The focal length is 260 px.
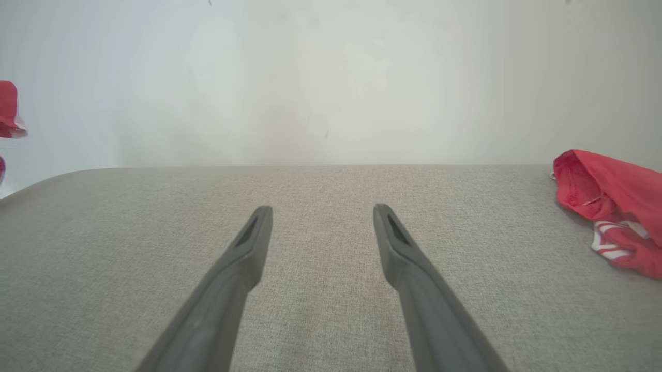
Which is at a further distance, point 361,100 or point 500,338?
point 361,100

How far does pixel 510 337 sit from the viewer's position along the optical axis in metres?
0.145

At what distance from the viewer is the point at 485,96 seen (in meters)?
0.428

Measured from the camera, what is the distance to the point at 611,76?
376mm

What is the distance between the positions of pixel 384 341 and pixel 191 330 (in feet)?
0.402

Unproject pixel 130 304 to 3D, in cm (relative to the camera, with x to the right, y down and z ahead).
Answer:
(-14.8, 7.2, 17.9)

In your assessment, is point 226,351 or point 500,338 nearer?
point 226,351

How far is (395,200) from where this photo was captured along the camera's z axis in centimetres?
26.7

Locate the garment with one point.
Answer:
[7,108]

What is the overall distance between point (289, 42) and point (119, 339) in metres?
0.473

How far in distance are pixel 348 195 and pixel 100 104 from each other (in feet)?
2.199

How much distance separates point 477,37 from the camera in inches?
15.27

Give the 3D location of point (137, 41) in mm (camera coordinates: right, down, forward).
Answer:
(-385, -327, 479)

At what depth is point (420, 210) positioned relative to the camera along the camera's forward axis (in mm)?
249

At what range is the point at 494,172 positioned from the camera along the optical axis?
32.6 centimetres

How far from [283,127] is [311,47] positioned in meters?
0.157

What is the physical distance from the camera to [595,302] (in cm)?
15.7

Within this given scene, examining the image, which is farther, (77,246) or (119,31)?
(119,31)
